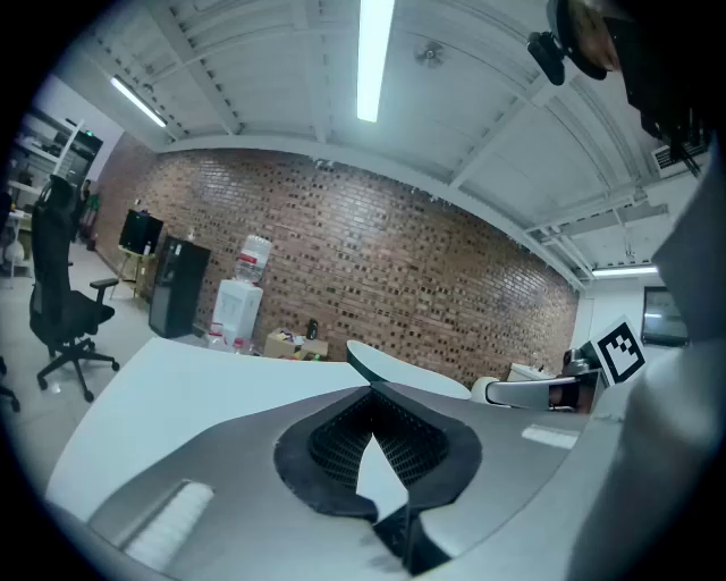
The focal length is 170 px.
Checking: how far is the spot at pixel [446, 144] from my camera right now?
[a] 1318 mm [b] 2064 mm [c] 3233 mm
a
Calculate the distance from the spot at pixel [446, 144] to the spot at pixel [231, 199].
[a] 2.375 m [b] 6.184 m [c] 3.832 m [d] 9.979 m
a
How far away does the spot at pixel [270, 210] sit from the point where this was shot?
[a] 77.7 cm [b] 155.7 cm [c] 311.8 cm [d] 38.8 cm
b
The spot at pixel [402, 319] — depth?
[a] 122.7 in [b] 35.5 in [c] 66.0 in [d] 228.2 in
c
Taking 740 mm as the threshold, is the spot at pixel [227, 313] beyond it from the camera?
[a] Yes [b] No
a
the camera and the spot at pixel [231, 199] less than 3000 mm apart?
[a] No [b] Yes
b
